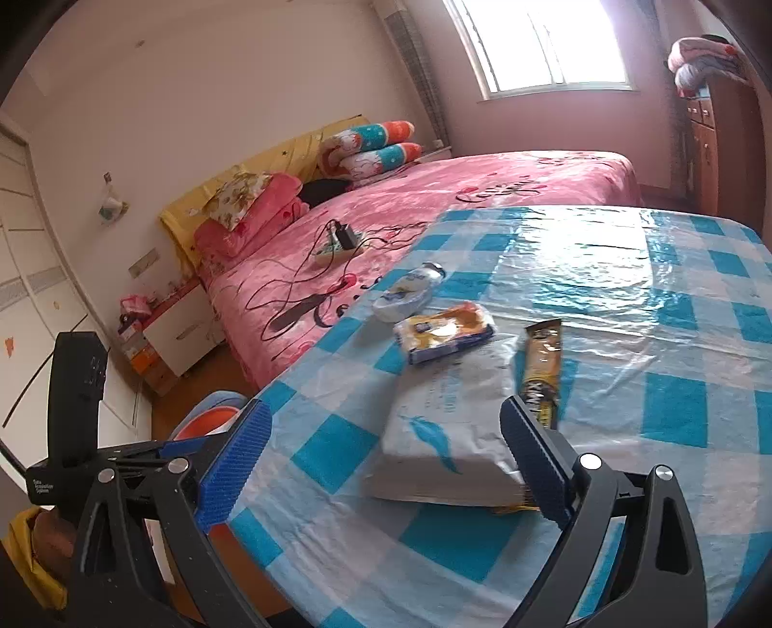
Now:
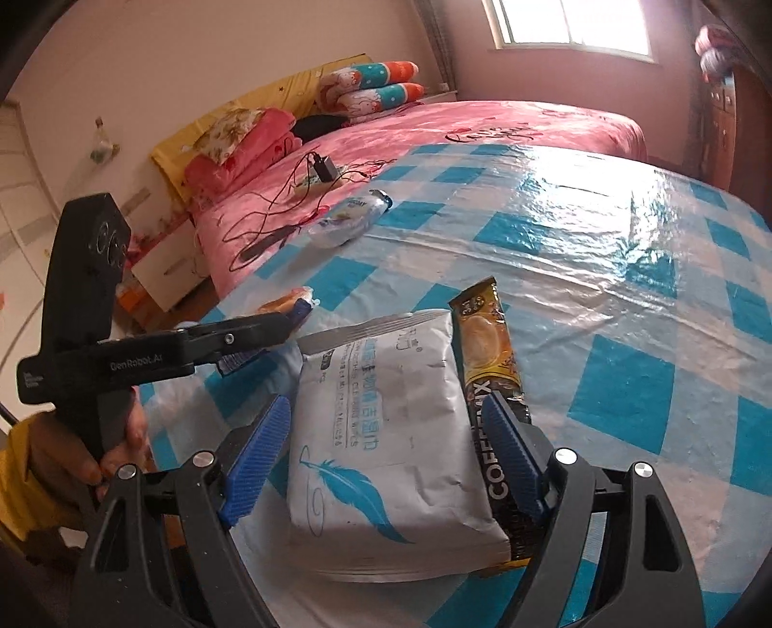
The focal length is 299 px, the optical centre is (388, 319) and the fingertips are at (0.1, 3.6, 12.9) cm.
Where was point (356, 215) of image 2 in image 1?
[417, 288]
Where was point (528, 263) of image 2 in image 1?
[584, 322]
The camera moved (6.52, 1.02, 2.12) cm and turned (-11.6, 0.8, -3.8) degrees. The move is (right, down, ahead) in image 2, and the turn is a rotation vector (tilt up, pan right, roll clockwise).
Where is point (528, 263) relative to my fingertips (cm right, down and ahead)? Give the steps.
Same point in image 1: (584, 322)
Lens distortion: too large to triangulate
Depth by eye ≈ 19.5 cm
Right of the camera ≈ 10.0 cm
Down from the camera ≈ -4.0 cm
From the fingertips = (right, down, depth) - fingertips = (10.0, -4.0, 19.5) - (0.1, 3.6, 12.9) = (9.9, -7.6, 6.6) cm
Is that point where the fingertips would close? no
